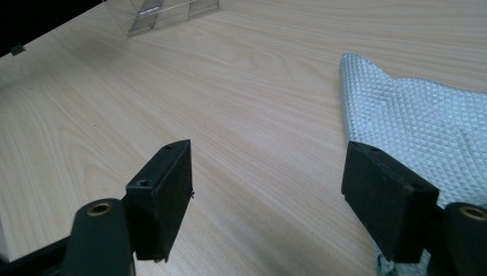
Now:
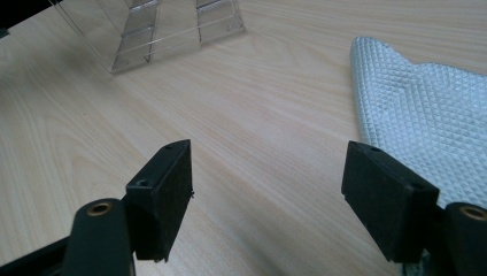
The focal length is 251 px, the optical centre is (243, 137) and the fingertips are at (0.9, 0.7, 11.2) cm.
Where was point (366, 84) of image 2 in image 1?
[352, 97]
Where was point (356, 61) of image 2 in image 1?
[344, 76]
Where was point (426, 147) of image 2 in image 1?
[404, 155]
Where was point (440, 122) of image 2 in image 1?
[416, 132]
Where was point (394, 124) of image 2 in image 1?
[376, 134]
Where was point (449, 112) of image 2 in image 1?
[424, 122]
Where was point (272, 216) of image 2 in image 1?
[266, 218]
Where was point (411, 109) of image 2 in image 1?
[391, 120]
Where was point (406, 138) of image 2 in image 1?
[386, 146]
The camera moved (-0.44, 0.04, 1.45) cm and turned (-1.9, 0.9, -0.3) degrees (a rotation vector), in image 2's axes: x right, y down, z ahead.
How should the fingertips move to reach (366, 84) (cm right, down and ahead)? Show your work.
Match in image 1: (352, 97)
Lens distortion: small
Corrected for the turn = (352, 97) rotated by (1.9, -0.9, 0.3) degrees = (348, 89)
Parallax in x = 348 − 366 = -18 px
Pixels from centre = 348 − 243 = 105 px
Depth = (focal length × move right − pixels from centre × move ahead) / parallax = (251 × (-0.44) − 105 × 1.45) / (-18) = (-110.44 − 152.25) / (-18) = -262.69 / (-18) = 14.6 cm
Right of the camera = (x − centre x) × depth / focal length = (366 − 243) × 14.6 / 251 = 7.2 cm
Down from the camera = (y − centre y) × depth / focal length = (84 − 137) × 14.6 / 251 = -3.1 cm
Offset = (right, down, depth) − fingertips = (7.2, -3.1, 14.6) − (0.9, 0.7, 11.2) = (6.3, -3.8, 3.4) cm
Is that point where the fingertips would close? no
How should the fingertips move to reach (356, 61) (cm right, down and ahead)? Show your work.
Match in image 1: (344, 76)
Lens distortion: small
Corrected for the turn = (344, 76) rotated by (1.9, -0.9, 0.3) degrees = (341, 68)
Parallax in x = 341 − 356 = -15 px
Pixels from centre = 341 − 243 = 98 px
Depth = (focal length × move right − pixels from centre × move ahead) / parallax = (251 × (-0.44) − 98 × 1.45) / (-15) = (-110.44 − 142.1) / (-15) = -252.54 / (-15) = 16.8 cm
Right of the camera ≈ 7.7 cm
Down from the camera ≈ -5.2 cm
Offset = (right, down, depth) − fingertips = (7.7, -5.2, 16.8) − (0.9, 0.7, 11.2) = (6.8, -5.9, 5.6) cm
Is that point where the fingertips would close? no
